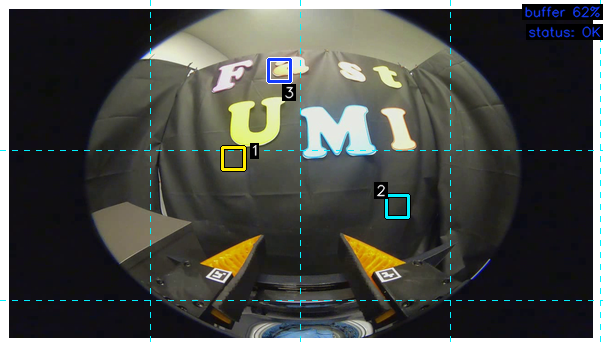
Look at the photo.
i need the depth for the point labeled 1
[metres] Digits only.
0.696
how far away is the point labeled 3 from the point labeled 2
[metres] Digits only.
1.140
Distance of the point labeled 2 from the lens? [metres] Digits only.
0.661
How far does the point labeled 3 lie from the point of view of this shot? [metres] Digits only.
0.681
